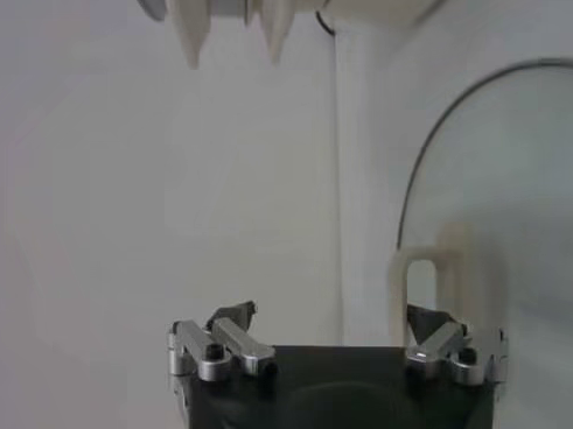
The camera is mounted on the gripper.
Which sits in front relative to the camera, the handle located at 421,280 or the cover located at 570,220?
The cover
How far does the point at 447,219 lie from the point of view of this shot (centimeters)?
29.0 centimeters
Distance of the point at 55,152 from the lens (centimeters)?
56.9 centimeters
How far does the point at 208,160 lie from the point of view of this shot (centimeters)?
59.0 centimeters
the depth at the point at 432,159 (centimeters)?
30.8 centimeters
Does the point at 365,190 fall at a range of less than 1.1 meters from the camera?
Yep
